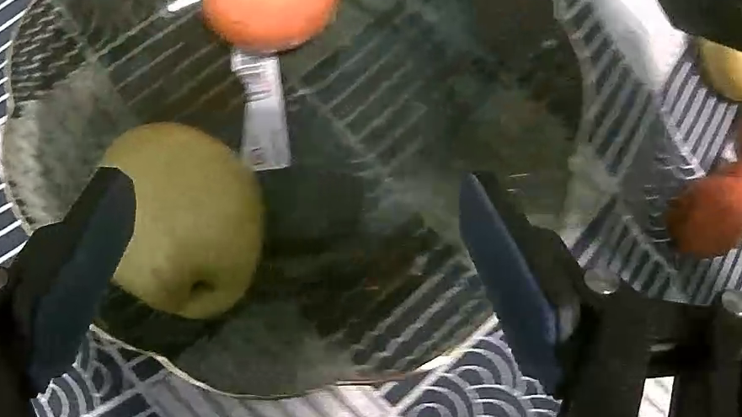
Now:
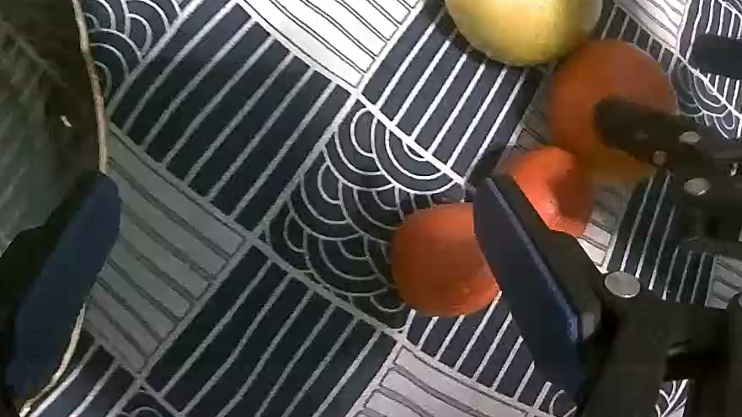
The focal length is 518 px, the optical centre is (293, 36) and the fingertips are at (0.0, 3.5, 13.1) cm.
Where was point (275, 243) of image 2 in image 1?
[623, 191]
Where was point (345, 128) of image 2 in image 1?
[653, 120]
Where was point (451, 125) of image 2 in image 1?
[698, 134]
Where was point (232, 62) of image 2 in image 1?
[596, 57]
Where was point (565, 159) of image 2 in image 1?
out of view
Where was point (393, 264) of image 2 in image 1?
[672, 223]
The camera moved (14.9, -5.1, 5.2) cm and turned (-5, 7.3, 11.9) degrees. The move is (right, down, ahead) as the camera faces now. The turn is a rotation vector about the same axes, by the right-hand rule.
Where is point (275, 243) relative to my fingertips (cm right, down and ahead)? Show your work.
Same point in image 1: (623, 191)
Lens distortion: too large to triangulate
Depth by eye ≈ 17.8 cm
Right of the camera ≈ -0.7 cm
Down from the camera ≈ 7.5 cm
From the fingertips = (right, down, depth) - fingertips = (-0.7, 7.5, 17.8) - (0.0, 3.5, 13.1) = (-0.7, 4.0, 4.7) cm
Between the fingers? no
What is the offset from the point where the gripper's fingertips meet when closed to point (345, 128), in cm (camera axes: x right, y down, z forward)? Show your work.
Same point in image 1: (653, 120)
Lens distortion: too large to triangulate
Depth by eye ≈ 20.5 cm
Right of the camera = (x - centre x) × depth / focal length = (345 - 293) × 20.5 / 518 = 2.1 cm
Down from the camera = (y - centre y) × depth / focal length = (128 - 36) × 20.5 / 518 = 3.6 cm
From the fingertips = (right, down, depth) - fingertips = (2.1, 3.6, 20.5) - (0.0, 3.5, 13.1) = (2.1, 0.1, 7.4) cm
Between the fingers? no
